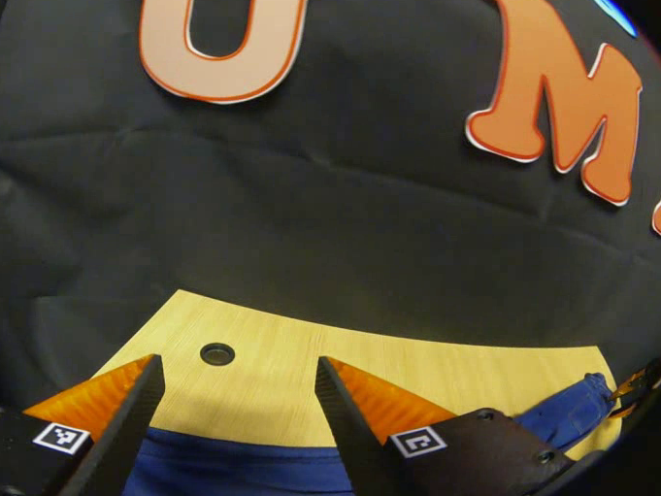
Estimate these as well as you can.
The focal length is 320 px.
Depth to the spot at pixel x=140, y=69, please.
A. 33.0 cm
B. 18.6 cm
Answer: A.
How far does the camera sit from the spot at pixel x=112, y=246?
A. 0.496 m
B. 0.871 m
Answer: A.
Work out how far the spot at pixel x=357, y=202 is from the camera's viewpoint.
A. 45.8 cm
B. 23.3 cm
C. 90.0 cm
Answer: A.
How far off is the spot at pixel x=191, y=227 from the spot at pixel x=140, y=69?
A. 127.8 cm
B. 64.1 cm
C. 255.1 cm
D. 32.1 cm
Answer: D.
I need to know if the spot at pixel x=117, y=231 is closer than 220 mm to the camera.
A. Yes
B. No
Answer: B.
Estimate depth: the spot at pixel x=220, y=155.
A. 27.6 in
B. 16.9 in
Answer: B.
